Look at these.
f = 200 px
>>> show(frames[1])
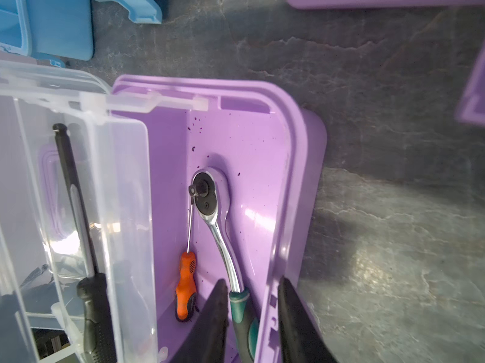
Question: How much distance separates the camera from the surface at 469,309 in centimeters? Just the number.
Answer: 11.2

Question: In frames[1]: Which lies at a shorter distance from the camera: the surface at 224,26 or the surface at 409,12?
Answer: surface at 409,12

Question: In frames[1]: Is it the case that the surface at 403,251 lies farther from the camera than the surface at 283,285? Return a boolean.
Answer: true

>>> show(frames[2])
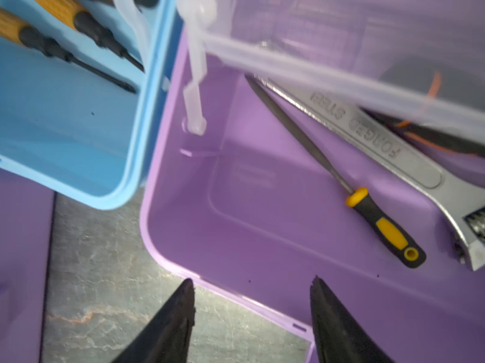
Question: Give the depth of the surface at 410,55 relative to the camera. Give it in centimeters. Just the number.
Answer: 13.0

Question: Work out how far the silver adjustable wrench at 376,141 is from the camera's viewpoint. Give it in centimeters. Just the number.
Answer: 14.1

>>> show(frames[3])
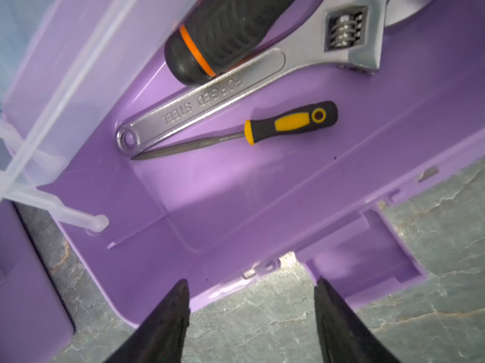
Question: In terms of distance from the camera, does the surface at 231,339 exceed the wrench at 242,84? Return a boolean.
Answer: true

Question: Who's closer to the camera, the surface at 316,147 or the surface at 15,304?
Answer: surface at 316,147

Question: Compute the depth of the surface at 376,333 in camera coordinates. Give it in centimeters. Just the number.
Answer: 15.8

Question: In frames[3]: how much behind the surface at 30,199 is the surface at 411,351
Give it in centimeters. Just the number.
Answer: 4.6

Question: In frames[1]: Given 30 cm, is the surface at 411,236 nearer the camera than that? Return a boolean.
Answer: true

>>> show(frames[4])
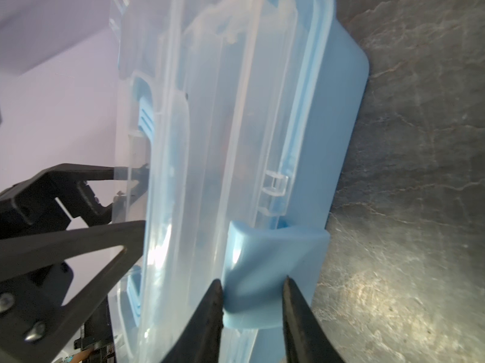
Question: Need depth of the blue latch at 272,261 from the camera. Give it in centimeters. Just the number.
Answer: 8.3

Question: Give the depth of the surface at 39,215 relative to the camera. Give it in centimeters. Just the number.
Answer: 14.9

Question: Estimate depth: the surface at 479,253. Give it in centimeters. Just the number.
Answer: 9.7

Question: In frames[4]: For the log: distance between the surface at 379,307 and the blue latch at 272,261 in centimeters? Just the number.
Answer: 10.3

